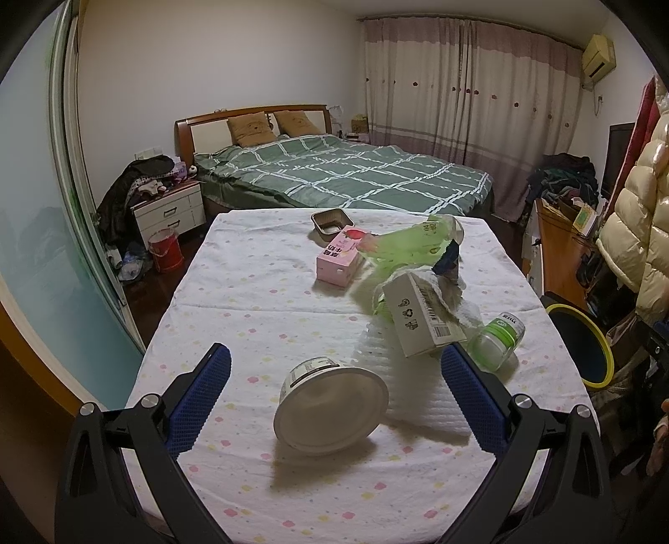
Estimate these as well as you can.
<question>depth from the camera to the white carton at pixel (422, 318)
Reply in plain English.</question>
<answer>8.1 inches from the camera.</answer>
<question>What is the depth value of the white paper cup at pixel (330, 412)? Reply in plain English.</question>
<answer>Estimated at 8.7 inches.</answer>
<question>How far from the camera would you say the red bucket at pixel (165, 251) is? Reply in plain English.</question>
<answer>It's about 60.6 inches away.</answer>
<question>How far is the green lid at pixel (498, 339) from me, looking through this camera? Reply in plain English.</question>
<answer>Somewhere near 9.4 inches.</answer>
